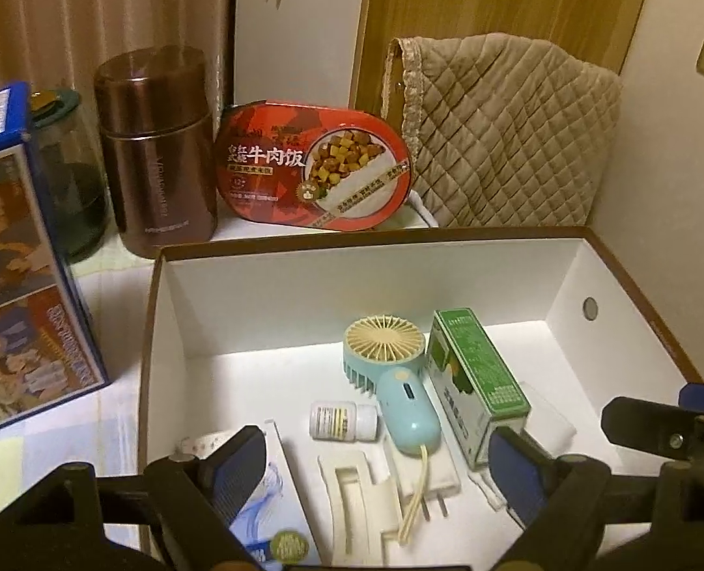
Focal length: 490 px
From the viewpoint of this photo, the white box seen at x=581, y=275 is 0.39m away.
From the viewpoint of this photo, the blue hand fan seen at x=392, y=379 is 0.33m away.
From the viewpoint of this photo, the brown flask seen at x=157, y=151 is 0.41m away.
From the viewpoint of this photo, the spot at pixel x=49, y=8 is 0.91m away.
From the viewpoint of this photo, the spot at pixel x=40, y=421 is 0.32m away.
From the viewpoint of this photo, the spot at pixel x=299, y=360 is 0.39m away.
